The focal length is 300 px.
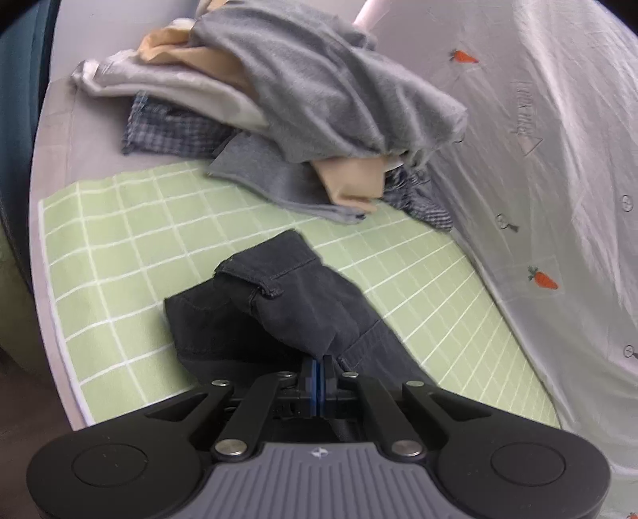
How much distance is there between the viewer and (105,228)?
231 millimetres

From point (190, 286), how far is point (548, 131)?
23.53 inches

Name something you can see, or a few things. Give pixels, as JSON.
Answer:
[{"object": "black trousers", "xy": [286, 303]}]

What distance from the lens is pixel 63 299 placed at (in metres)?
0.180

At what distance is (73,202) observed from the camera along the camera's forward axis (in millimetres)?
219

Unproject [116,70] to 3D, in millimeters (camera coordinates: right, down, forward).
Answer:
(-283, -305, 259)

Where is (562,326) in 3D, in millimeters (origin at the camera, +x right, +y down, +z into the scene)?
(508, 80, 453)

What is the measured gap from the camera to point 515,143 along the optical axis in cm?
40.8

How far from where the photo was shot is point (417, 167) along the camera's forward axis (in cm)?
37.0

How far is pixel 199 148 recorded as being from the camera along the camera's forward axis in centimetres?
33.3

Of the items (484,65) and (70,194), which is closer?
(70,194)

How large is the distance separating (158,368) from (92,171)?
0.242m

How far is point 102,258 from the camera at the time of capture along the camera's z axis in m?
0.218

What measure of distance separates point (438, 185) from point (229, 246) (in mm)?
477

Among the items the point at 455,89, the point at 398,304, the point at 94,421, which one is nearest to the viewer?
the point at 94,421

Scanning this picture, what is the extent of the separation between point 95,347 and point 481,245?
64.3 cm

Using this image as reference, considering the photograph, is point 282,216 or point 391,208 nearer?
point 282,216

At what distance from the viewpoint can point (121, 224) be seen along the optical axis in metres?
0.244
